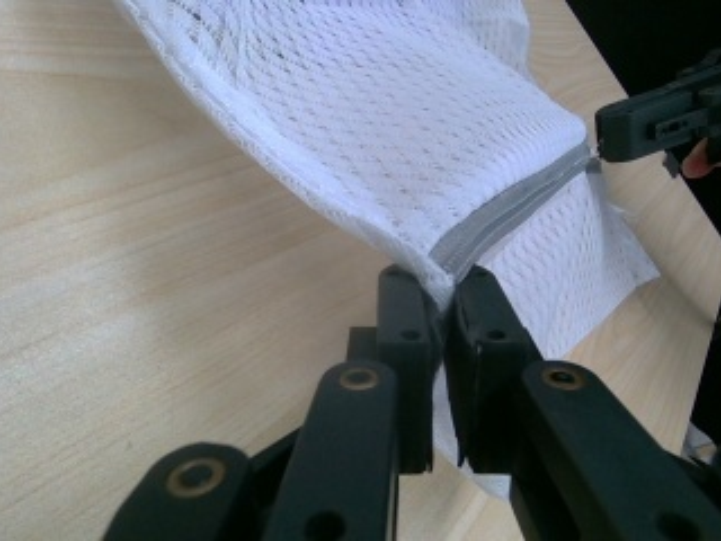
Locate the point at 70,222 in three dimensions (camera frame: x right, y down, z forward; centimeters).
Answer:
(-7.6, -1.3, 13.3)

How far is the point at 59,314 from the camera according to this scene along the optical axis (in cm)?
12.3

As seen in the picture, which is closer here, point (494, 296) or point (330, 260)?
point (494, 296)

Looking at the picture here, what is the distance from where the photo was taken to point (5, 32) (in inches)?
5.57

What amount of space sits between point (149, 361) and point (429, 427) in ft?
0.274

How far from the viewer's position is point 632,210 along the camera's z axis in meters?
0.391

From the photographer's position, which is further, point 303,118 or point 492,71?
point 492,71

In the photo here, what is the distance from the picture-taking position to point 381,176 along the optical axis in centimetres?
15.9

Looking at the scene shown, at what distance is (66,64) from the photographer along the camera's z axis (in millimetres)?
148

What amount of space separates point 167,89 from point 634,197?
0.382m

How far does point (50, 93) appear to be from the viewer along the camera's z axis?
14.2cm

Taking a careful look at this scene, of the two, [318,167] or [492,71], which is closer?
[318,167]

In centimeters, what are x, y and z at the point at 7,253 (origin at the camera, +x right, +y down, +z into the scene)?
(-8.5, -0.4, 12.2)

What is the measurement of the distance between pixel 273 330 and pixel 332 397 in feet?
0.292

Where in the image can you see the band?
[512, 213]

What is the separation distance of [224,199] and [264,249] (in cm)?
2.1

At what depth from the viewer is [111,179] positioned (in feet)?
0.470

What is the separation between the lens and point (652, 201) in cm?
42.8
